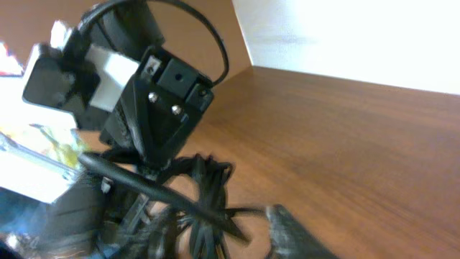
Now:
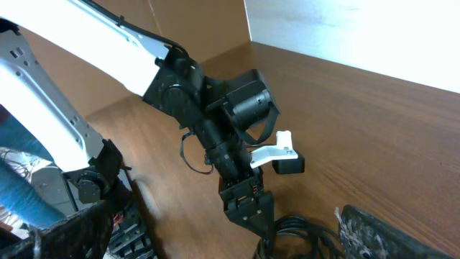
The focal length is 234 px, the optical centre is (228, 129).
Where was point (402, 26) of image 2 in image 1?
[395, 36]
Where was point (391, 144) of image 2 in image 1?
[403, 154]
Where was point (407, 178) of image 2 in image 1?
[426, 188]
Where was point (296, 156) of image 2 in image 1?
moved
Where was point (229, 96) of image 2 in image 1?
moved
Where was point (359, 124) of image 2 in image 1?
[368, 136]
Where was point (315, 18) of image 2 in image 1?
[310, 38]
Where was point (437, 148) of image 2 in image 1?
[452, 153]
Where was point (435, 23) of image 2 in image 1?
[427, 30]
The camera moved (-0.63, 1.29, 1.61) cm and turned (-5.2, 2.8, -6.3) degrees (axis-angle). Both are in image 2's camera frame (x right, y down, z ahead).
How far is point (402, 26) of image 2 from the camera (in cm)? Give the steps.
Match in image 1: (395, 36)
Lens distortion: small
Without the rotation = (395, 36) rotated by (5.2, -2.8, 6.3) degrees = (394, 33)
Disparity in x = 394 - 402 = -8 px, too small to triangulate
Depth ≈ 58.4 cm
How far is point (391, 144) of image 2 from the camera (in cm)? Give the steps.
Match in image 1: (403, 154)
Lens distortion: small
Without the rotation = (403, 154) rotated by (5.2, -2.8, 6.3) degrees = (382, 150)
Disparity in x = 382 - 391 = -9 px, too small to triangulate
Depth ≈ 47.9 cm
